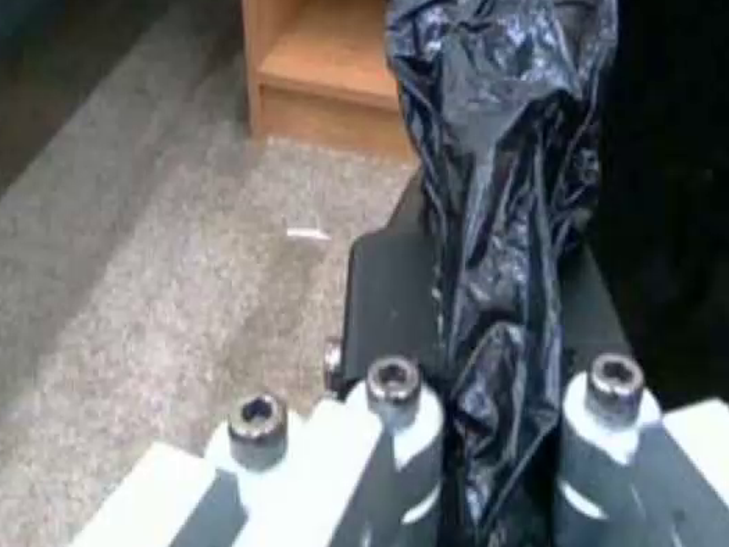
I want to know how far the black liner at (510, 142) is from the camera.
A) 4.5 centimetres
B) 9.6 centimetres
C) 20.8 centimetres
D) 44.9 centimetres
B) 9.6 centimetres
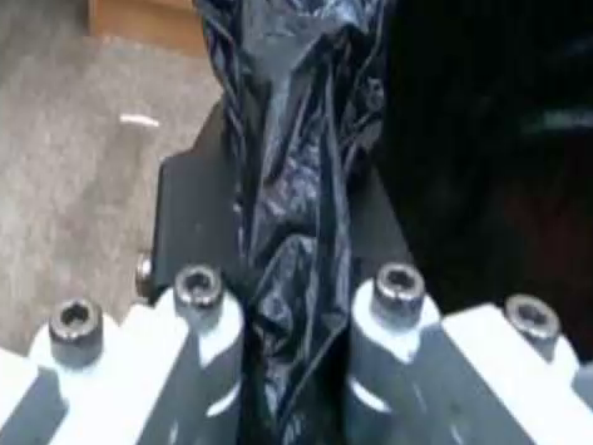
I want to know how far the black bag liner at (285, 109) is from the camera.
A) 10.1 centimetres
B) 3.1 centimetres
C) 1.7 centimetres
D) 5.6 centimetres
A) 10.1 centimetres
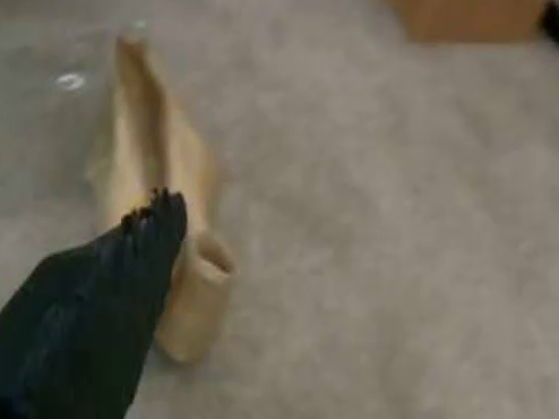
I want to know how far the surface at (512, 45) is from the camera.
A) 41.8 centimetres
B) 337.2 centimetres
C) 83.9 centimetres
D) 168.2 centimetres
C) 83.9 centimetres
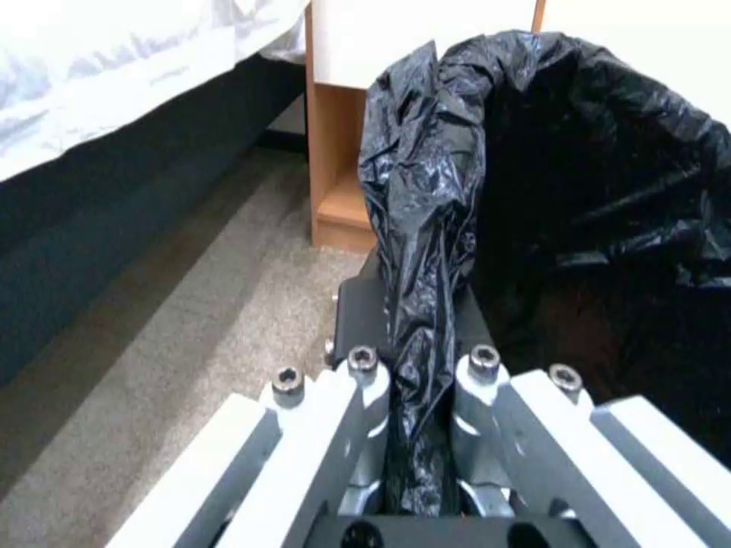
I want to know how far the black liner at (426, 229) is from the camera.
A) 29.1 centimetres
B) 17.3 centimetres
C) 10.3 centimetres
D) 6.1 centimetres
C) 10.3 centimetres
